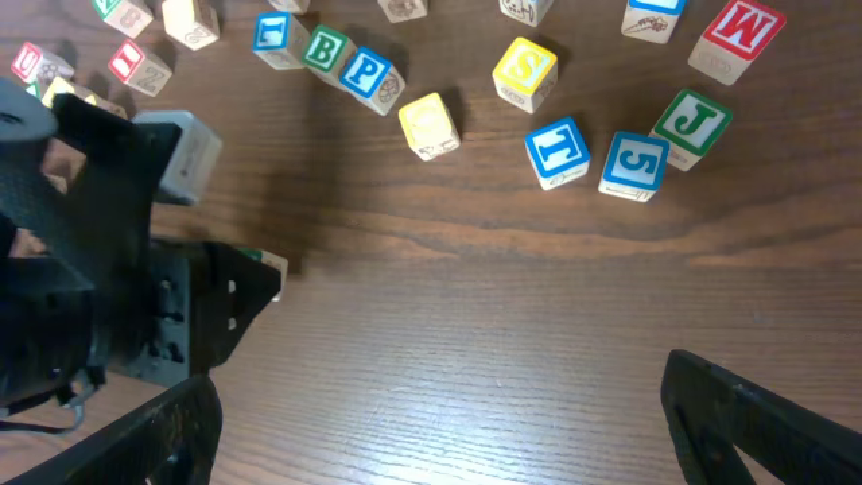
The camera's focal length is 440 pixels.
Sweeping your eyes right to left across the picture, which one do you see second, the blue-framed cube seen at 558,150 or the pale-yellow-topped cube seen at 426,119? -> the pale-yellow-topped cube
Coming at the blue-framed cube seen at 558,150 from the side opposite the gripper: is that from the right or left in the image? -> right
